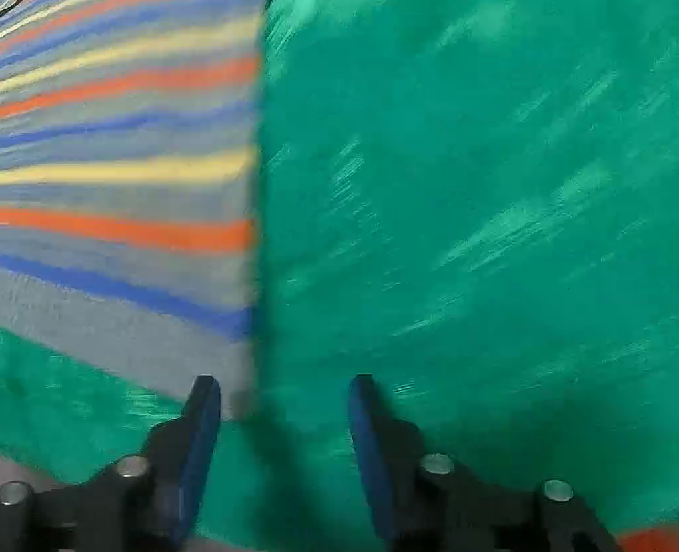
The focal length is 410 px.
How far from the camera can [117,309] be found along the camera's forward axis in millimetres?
157

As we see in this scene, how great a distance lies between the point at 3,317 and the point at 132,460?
0.164m

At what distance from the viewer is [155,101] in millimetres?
181

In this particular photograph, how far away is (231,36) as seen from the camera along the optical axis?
0.185 m

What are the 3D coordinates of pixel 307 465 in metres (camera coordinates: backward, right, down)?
(-0.134, -0.010, 0.067)

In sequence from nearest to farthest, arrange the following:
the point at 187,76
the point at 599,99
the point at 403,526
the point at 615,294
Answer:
1. the point at 403,526
2. the point at 615,294
3. the point at 599,99
4. the point at 187,76

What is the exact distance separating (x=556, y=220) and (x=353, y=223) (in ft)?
0.253

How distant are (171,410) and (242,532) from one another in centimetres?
5.7

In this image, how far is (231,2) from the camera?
0.635ft

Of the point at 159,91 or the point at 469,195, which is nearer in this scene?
the point at 469,195

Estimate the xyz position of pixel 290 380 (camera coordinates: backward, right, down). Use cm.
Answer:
(-14.2, -1.7, 3.7)

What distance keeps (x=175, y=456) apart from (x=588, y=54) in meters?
0.228

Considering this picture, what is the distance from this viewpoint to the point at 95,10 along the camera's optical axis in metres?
0.219

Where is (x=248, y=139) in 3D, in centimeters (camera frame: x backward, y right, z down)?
(-16.7, -3.8, -5.9)

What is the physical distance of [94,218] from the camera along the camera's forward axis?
0.169 meters

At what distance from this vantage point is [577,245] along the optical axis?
0.430 feet

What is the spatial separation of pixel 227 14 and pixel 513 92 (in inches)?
6.18

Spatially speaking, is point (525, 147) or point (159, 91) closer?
point (525, 147)

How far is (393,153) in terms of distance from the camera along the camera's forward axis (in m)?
0.155

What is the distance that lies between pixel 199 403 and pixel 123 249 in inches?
3.82

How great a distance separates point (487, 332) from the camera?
134 millimetres

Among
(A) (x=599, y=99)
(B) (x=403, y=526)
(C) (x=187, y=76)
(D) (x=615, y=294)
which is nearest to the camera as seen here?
(B) (x=403, y=526)

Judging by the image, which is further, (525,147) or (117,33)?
(117,33)
